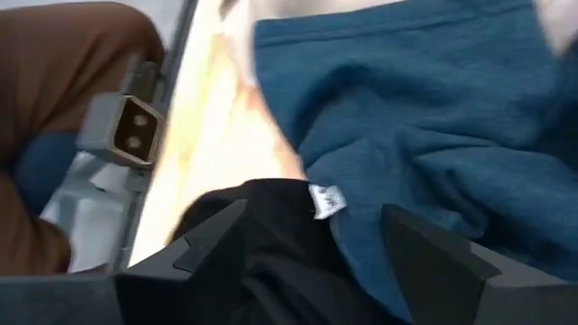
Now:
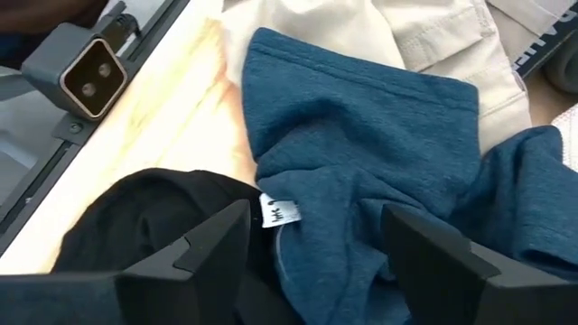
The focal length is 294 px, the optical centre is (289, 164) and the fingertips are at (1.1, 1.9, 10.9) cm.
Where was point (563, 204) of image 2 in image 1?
out of view
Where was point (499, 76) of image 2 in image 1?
out of view
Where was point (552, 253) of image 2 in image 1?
out of view
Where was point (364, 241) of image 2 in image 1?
[430, 202]
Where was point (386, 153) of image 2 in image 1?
[428, 98]
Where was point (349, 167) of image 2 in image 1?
[389, 129]
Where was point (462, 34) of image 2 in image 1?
out of view
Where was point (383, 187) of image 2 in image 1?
[434, 137]
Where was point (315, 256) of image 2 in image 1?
[370, 239]
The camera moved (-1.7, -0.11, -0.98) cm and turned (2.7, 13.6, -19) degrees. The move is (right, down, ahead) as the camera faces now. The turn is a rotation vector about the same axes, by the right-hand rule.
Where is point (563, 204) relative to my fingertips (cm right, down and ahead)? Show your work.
In image 1: out of view, so can't triangulate
Depth ~ 14.7 cm
Right of the camera ~ 13.9 cm
Down from the camera ~ 2.0 cm
Offset = (right, down, depth) - fingertips = (13.9, 2.0, 14.7) - (1.1, 1.9, 10.9) = (12.8, 0.1, 3.8) cm
Between the fingers? no
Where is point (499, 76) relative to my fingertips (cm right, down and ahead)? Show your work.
In image 1: out of view, so can't triangulate
Depth ~ 21.3 cm
Right of the camera ~ 15.5 cm
Down from the camera ~ -6.5 cm
Offset = (right, down, depth) - fingertips = (15.5, -6.5, 21.3) - (1.1, 1.9, 10.9) = (14.4, -8.4, 10.4) cm
Between the fingers? no
